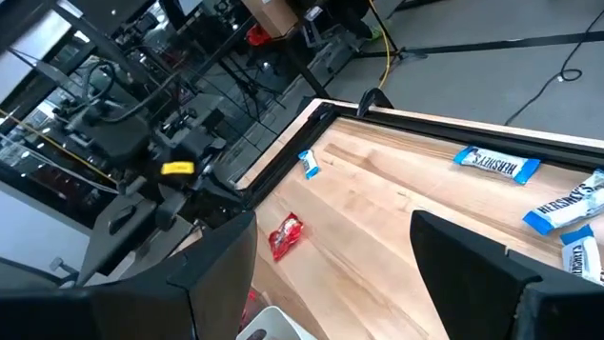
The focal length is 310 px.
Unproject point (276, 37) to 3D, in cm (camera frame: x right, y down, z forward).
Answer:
(-19.3, -102.5, 238.8)

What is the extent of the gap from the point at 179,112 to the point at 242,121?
8.410ft

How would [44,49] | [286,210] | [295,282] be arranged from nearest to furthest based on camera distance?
[295,282]
[286,210]
[44,49]

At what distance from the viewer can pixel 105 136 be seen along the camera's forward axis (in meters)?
0.395

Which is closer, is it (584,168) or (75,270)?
(584,168)

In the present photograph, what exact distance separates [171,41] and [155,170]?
3.254 meters

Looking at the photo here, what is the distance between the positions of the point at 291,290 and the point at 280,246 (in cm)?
10.1

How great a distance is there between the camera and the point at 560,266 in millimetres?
272

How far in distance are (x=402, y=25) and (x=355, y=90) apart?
3.115 feet

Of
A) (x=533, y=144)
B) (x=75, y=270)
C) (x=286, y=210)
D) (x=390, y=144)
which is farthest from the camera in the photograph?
(x=75, y=270)

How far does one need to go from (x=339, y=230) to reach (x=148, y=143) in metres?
0.307

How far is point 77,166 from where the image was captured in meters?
3.098

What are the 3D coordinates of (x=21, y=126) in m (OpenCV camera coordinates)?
(-2.590, -0.404, 2.880)

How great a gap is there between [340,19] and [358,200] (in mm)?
2909

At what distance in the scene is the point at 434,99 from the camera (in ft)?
6.372

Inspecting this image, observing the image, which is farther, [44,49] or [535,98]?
[44,49]

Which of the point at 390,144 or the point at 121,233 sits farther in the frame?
the point at 121,233

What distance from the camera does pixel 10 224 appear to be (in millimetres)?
2858

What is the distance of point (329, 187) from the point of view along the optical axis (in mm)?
582

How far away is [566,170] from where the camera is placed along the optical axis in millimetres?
321

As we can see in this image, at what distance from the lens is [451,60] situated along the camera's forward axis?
2103 mm

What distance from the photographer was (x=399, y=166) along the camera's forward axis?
0.494m

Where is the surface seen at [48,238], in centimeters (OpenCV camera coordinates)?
(-246.0, 66.6, 301.5)
